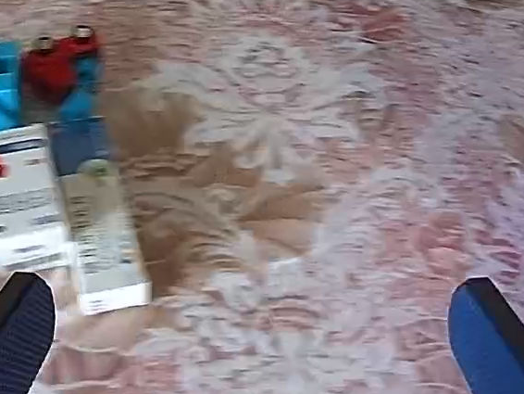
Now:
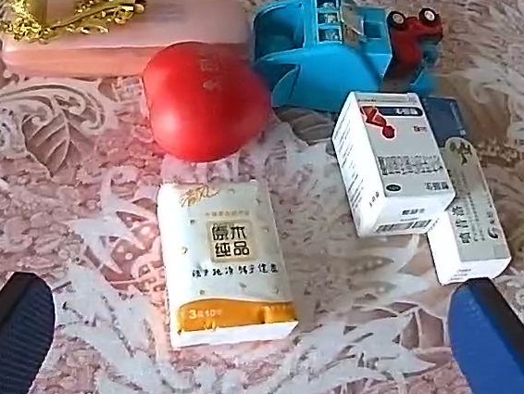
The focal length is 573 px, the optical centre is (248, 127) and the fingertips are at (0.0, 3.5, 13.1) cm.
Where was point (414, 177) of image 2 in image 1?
[20, 215]
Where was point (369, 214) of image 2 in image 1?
out of view
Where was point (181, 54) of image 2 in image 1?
out of view
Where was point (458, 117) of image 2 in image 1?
[100, 137]
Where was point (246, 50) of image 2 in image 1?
out of view
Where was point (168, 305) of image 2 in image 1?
out of view
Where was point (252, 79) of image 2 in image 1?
out of view
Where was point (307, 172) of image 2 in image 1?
out of view
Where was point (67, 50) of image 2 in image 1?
out of view
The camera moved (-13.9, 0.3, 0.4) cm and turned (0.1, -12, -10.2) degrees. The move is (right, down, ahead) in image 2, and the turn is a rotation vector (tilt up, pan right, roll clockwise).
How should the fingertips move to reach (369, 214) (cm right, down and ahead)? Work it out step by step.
In image 1: out of view, so can't triangulate
Depth by eye ≈ 27.5 cm
Right of the camera ≈ 6.0 cm
Down from the camera ≈ 4.3 cm
From the fingertips = (right, down, depth) - fingertips = (6.0, 4.3, 27.5) - (0.0, 3.5, 13.1) = (6.0, 0.8, 14.4) cm
Is that point where the fingertips would close? no
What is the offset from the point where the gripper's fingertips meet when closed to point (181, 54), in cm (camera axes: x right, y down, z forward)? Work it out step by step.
In image 1: out of view, so can't triangulate
Depth by eye ≈ 28.5 cm
Right of the camera = (x - centre x) · depth / focal length = (181 - 248) · 28.5 / 573 = -3.3 cm
Down from the camera = (y - centre y) · depth / focal length = (54 - 127) · 28.5 / 573 = -3.6 cm
From the fingertips = (right, down, depth) - fingertips = (-3.3, -3.6, 28.5) - (0.0, 3.5, 13.1) = (-3.3, -7.1, 15.4) cm
Is that point where the fingertips would close? no
